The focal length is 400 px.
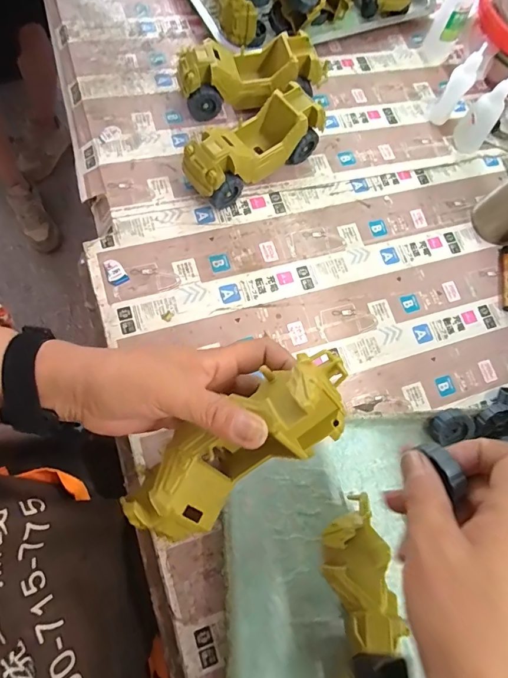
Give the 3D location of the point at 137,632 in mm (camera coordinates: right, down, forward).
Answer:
(-103, 261, 352)

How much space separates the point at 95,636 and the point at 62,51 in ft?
2.09

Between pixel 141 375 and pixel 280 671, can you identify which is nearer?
pixel 141 375

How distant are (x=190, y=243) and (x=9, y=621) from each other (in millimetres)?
339

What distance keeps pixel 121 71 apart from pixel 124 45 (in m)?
0.05

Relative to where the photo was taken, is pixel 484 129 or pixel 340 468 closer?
pixel 340 468

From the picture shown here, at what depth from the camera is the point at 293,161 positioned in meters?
0.46

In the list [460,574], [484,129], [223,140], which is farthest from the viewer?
[484,129]

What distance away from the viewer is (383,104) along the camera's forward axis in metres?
0.52

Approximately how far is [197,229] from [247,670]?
0.40 meters

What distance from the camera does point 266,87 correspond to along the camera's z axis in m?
0.46

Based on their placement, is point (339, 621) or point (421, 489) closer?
point (421, 489)

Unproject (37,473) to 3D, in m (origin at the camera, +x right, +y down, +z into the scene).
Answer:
(-0.206, 0.128, 0.377)

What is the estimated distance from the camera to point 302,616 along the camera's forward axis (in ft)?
1.09

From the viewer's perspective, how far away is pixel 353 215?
0.46m

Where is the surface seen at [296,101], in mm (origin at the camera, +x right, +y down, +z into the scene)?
(47, -262, 438)

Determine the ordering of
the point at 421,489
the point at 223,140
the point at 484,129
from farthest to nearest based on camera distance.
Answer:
the point at 484,129 → the point at 223,140 → the point at 421,489

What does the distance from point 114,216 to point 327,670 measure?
0.46m

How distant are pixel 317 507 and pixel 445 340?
0.23 meters

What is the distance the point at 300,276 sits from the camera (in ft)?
1.40

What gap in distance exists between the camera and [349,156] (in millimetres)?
484

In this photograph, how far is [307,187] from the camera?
0.46 m

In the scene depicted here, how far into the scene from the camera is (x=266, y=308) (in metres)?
0.41
